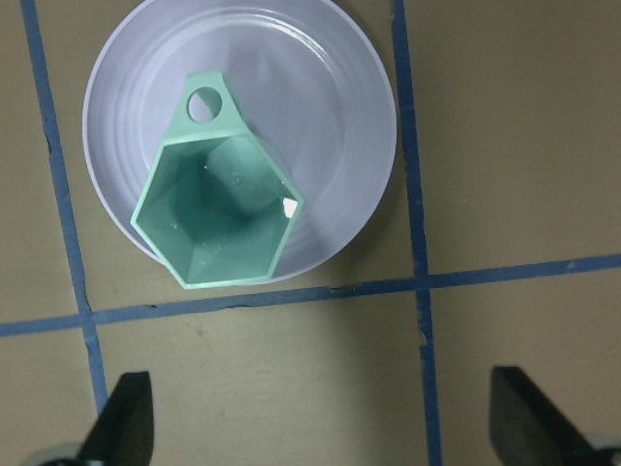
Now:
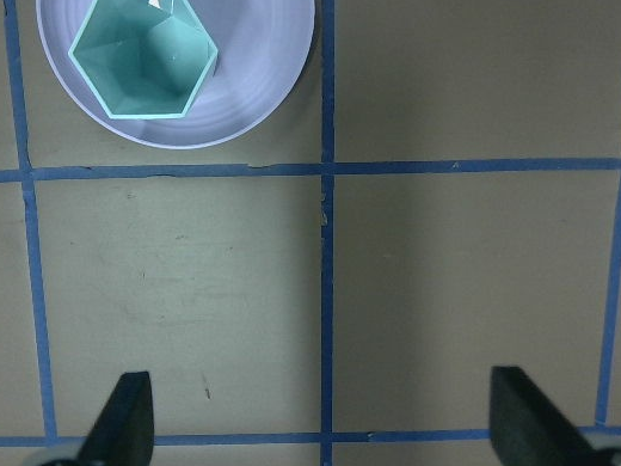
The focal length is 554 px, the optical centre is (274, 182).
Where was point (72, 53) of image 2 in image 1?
[135, 220]
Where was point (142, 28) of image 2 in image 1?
[201, 154]
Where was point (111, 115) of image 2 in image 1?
[185, 285]
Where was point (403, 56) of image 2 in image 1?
[498, 151]
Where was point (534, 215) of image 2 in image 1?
out of view
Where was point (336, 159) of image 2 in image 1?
[430, 271]
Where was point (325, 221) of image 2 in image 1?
[424, 341]
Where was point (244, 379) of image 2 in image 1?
out of view
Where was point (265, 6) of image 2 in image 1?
[335, 113]
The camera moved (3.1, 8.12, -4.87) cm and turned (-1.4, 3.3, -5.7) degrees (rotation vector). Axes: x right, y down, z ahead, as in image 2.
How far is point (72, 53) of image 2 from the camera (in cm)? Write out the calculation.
Same point in image 1: (135, 220)
Lens distortion: small
Corrected for the turn = (135, 220) rotated by (1.4, -3.3, 5.7) degrees = (98, 191)
Parallax in y = 191 - 53 = 138 px
Pixels from centre = 191 - 182 = 9 px
Depth = (focal length * move down - pixels from centre * move ahead) / parallax = (554 * 8.12 - 9 * (-4.87)) / 138 = (4498.48 - (-43.83)) / 138 = 4542.31 / 138 = 32.9 cm
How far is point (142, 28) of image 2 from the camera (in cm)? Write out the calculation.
Same point in image 1: (201, 154)
Lens distortion: small
Corrected for the turn = (201, 154) rotated by (1.4, -3.3, 5.7) degrees = (172, 131)
Parallax in y = 131 - 28 = 103 px
Pixels from centre = 131 - 182 = -51 px
Depth = (focal length * move down - pixels from centre * move ahead) / parallax = (554 * 8.12 - (-51) * (-4.87)) / 103 = (4498.48 - 248.37) / 103 = 4250.11 / 103 = 41.3 cm
